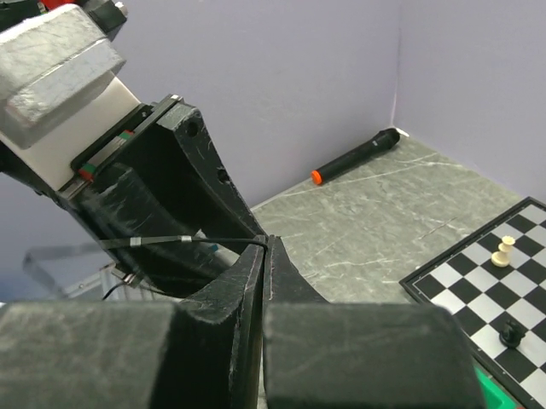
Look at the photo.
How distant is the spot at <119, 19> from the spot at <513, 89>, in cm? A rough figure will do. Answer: approx. 66 centimeters
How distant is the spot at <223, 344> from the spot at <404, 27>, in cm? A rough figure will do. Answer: approx. 84 centimeters
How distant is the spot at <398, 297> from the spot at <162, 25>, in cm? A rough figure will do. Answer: approx. 57 centimeters
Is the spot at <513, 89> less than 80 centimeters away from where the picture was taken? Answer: yes
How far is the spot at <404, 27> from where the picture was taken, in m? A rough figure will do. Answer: approx. 0.73 meters
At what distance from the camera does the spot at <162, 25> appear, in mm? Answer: approx. 519 millimeters
